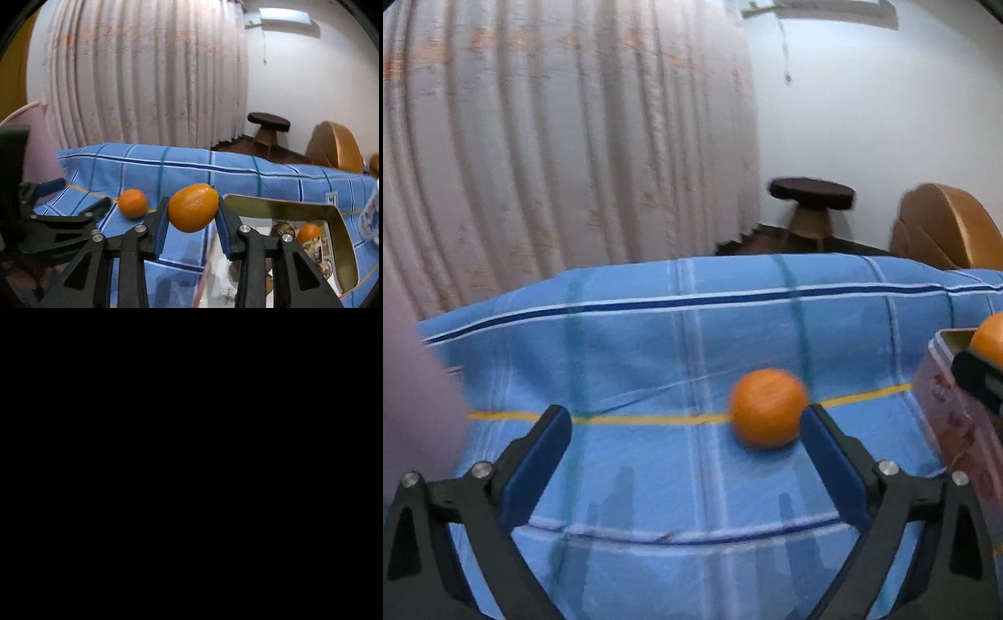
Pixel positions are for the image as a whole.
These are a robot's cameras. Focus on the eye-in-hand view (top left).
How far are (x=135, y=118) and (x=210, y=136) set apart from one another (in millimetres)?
980

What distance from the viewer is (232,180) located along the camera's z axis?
21.0 cm

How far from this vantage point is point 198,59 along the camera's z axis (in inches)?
45.09

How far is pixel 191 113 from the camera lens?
131.2 cm

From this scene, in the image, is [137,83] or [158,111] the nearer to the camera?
[137,83]

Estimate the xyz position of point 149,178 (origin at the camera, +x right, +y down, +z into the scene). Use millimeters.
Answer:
(-69, 25, 233)

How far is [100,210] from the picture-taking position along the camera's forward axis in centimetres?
12.5

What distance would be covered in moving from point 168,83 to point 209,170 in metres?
1.100

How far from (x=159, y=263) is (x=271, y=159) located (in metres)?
1.969

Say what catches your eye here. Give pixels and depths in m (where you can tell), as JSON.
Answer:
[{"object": "oval orange fruit", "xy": [193, 208], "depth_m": 0.090}, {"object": "open tin box", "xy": [336, 222]}]

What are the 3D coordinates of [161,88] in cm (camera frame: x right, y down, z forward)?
(-23.1, -59.5, 103.2)

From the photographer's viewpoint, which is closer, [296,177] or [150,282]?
[150,282]

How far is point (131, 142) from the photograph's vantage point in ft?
3.398

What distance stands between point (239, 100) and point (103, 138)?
1.883 metres

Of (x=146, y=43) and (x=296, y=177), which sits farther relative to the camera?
(x=146, y=43)

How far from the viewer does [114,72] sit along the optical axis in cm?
68.4

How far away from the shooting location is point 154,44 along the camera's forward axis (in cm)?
78.7

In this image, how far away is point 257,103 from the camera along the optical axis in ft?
6.644
